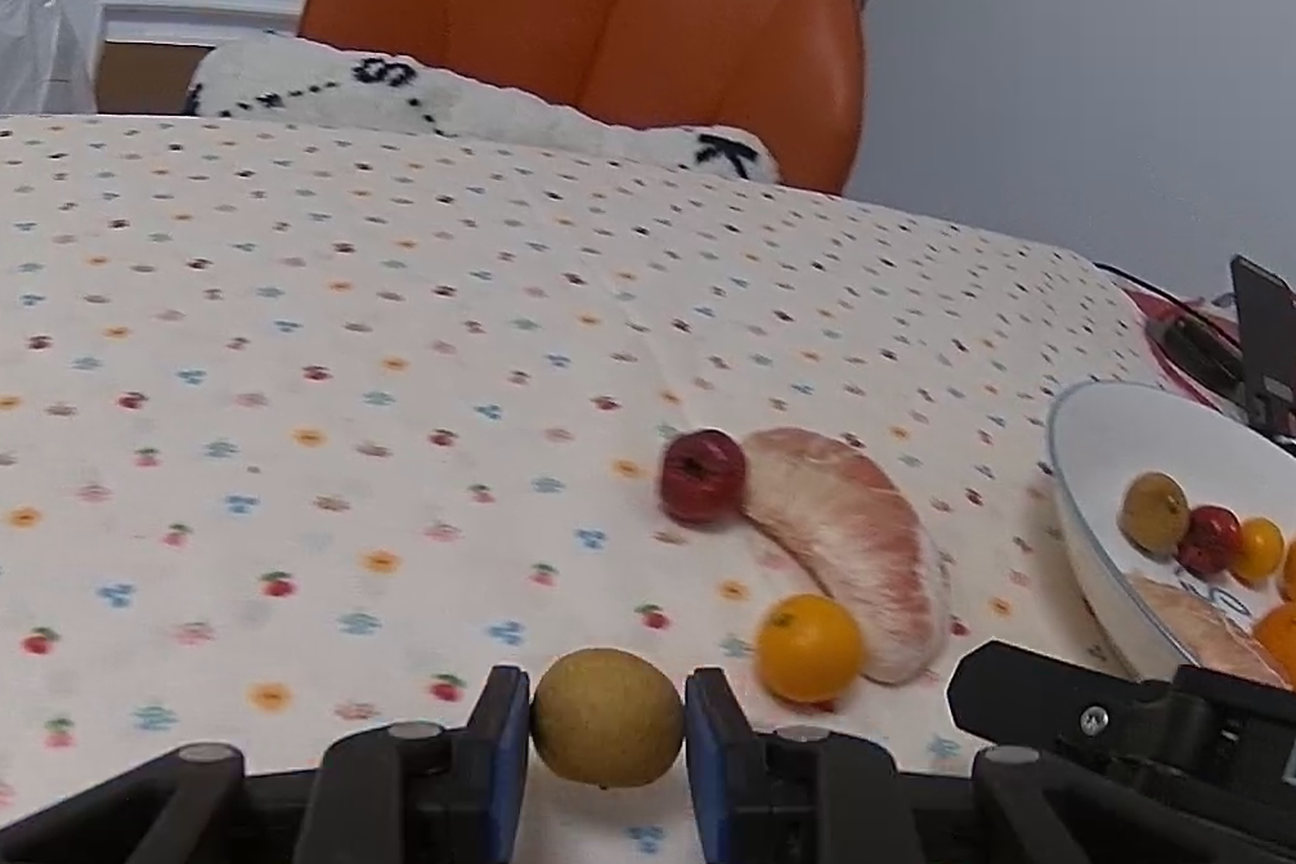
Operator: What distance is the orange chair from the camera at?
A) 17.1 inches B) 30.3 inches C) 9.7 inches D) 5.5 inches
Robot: B)
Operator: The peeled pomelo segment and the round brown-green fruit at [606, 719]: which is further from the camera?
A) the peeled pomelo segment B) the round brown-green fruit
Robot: A)
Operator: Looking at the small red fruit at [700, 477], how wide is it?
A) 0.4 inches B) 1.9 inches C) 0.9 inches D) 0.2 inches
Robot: C)
